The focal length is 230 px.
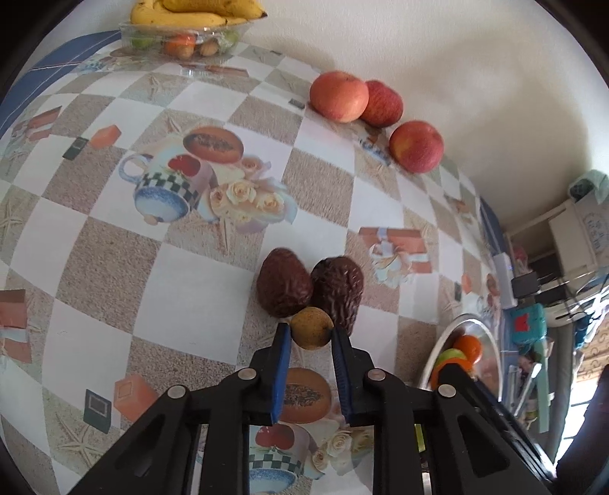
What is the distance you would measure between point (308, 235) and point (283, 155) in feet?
0.252

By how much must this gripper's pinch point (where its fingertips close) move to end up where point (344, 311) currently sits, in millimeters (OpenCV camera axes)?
(23, -7, 14)

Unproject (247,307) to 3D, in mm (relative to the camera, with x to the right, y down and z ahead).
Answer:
(-38, 25, 142)

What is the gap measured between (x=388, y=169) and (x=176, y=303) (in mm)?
265

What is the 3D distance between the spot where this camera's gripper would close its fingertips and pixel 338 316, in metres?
0.024

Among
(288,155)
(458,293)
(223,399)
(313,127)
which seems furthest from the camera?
(458,293)

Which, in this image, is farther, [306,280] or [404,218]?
[404,218]

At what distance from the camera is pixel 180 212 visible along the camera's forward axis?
13.7 centimetres

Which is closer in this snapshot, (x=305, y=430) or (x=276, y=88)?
(x=305, y=430)

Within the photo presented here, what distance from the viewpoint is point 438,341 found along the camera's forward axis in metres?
0.169

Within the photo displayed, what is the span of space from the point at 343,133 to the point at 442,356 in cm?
26.8

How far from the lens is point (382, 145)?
0.284m

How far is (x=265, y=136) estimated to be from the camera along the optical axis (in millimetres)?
184

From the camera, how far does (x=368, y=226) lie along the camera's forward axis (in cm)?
20.6

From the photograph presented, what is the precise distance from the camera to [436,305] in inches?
8.95

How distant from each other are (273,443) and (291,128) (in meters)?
0.264

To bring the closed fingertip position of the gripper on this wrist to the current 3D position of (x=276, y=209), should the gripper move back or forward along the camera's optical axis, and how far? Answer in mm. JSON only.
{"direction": "forward", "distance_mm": 40}

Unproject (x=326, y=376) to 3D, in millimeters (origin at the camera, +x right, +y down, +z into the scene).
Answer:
(13, 76, 151)

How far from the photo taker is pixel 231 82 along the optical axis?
0.634ft

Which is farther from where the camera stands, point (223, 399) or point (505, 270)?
point (505, 270)

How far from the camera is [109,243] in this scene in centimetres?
10.8

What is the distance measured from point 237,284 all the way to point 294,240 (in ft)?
0.177

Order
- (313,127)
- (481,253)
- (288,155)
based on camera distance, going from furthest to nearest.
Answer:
1. (481,253)
2. (313,127)
3. (288,155)

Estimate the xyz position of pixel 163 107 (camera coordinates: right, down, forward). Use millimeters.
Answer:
(-133, -147, 147)

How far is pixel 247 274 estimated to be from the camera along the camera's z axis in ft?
0.485

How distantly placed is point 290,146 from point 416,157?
0.172m

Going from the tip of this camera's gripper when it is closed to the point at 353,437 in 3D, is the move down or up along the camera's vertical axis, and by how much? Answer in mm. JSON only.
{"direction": "down", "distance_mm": 95}
